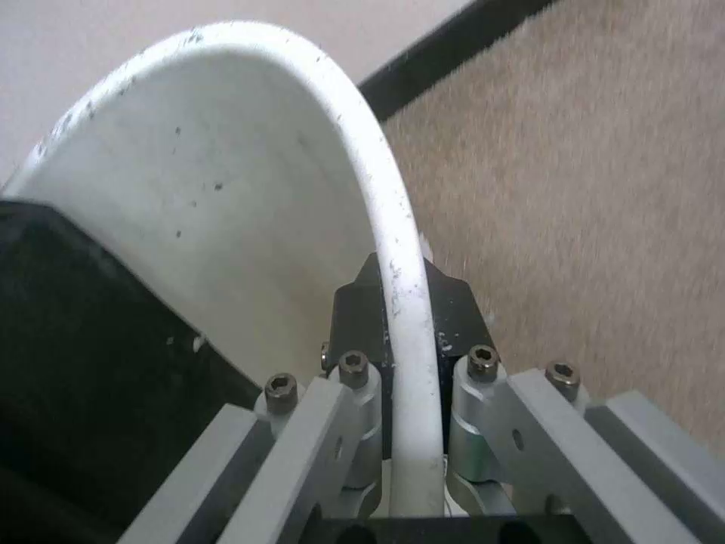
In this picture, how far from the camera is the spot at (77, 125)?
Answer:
Around 7.0 inches
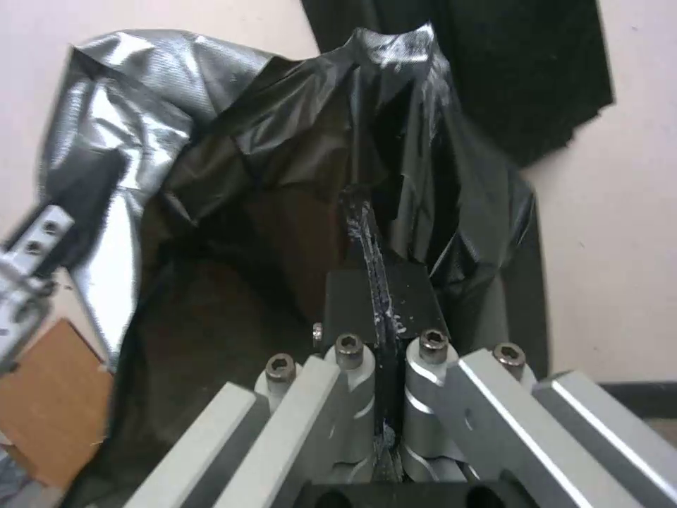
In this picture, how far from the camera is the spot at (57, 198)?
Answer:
Around 6.3 inches
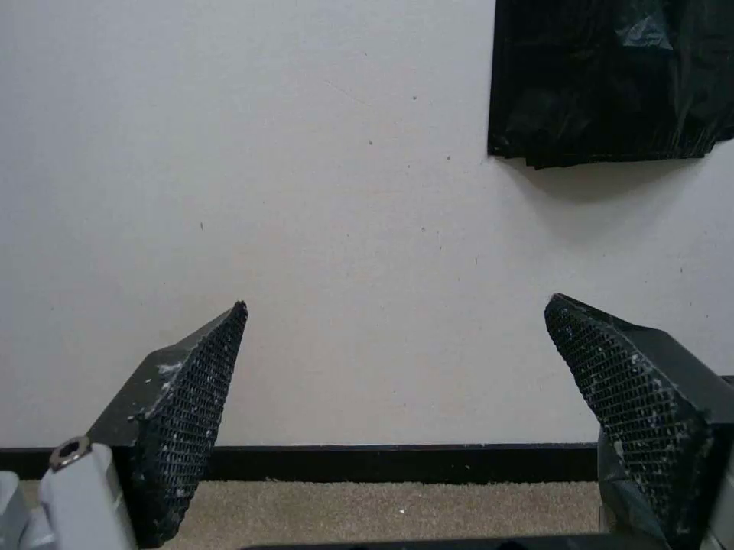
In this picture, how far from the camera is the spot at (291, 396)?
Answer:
Around 24.3 inches
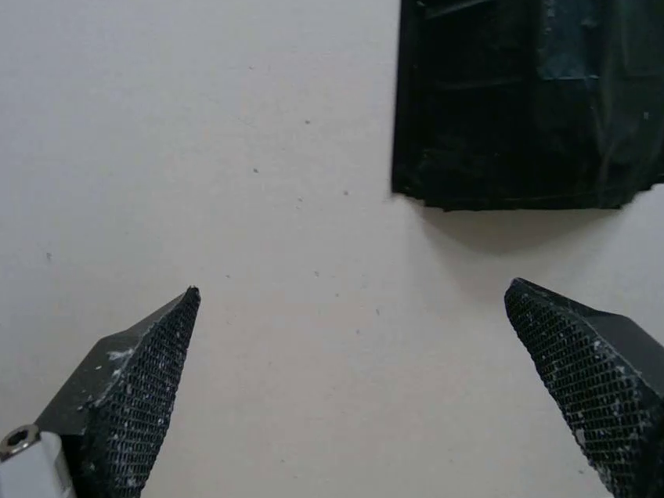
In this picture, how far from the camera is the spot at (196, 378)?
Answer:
Around 19.2 inches
